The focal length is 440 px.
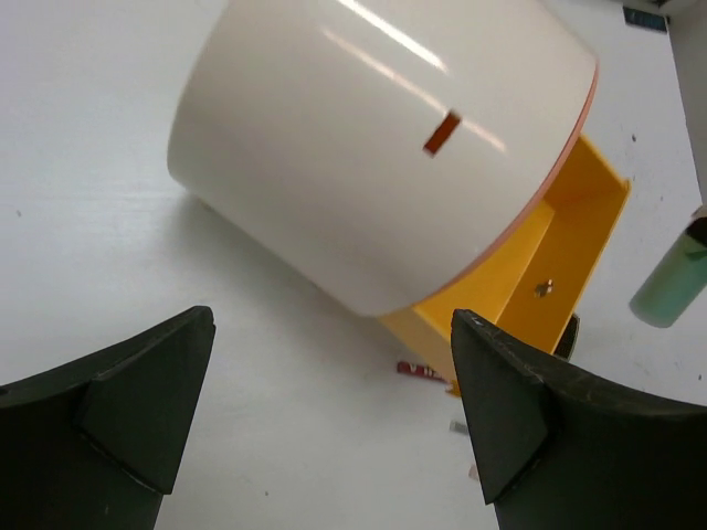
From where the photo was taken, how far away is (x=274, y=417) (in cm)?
39.3

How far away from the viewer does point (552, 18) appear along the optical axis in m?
0.237

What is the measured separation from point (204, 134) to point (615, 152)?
2.079 feet

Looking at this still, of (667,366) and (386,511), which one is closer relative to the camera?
(386,511)

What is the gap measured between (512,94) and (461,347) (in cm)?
13.8

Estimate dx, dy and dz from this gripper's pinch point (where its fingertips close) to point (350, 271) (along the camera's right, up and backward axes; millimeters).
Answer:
(9, 16, -108)

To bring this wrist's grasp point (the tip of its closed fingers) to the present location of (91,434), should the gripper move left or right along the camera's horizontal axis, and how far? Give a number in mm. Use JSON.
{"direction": "left", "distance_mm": 42}

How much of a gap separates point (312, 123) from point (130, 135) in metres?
0.247

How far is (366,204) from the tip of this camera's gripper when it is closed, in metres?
0.086

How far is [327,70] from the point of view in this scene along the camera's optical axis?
0.630 feet

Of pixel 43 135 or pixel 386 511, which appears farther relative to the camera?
pixel 386 511

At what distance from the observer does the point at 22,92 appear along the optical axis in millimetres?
345

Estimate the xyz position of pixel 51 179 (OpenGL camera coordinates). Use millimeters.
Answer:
(-237, 72, -346)

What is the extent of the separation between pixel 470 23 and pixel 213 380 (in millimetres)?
325

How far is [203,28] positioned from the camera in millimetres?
410

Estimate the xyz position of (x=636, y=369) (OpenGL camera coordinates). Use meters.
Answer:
(0.402, -0.138, -0.591)

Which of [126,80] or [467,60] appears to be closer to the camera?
[467,60]

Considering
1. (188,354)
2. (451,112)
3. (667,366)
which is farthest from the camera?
(667,366)

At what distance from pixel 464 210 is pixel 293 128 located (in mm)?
92

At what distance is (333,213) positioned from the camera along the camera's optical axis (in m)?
0.227

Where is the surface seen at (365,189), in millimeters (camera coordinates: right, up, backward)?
(10, 39, -214)

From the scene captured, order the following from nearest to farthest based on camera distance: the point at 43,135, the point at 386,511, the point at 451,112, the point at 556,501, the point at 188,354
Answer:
the point at 556,501
the point at 188,354
the point at 451,112
the point at 43,135
the point at 386,511

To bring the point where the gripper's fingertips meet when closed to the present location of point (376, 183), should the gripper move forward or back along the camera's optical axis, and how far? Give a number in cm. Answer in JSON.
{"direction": "forward", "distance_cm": 6.2}

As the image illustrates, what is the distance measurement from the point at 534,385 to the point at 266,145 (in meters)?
0.170

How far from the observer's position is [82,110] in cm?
36.0

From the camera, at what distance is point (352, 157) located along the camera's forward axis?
0.207 meters

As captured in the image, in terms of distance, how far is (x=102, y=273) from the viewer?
1.156ft
